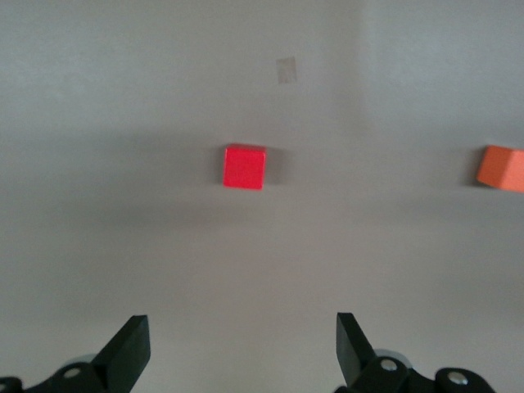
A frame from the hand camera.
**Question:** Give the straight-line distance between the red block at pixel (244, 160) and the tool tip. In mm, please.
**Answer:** 251mm

